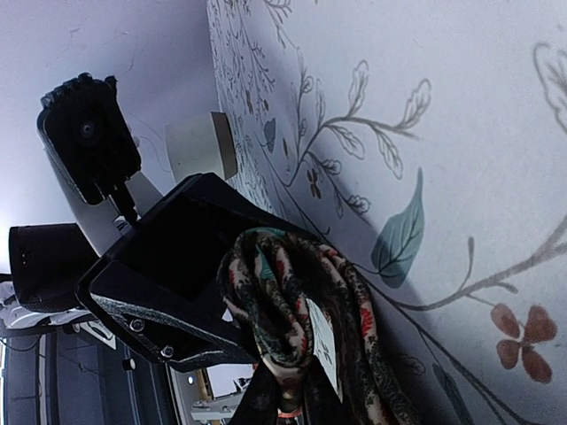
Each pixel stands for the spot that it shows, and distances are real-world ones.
The direct distance between pixel (154, 64) and pixel (109, 151) works out to 37 centimetres.
The photo places pixel (116, 392) at a depth of 295 centimetres.
The range from the camera to pixel (83, 96) is 10 centimetres.
In camera coordinates, pixel (154, 64) has a depth of 41 centimetres.
Comparing pixel (81, 183) and pixel (36, 140), the more distant object is pixel (36, 140).
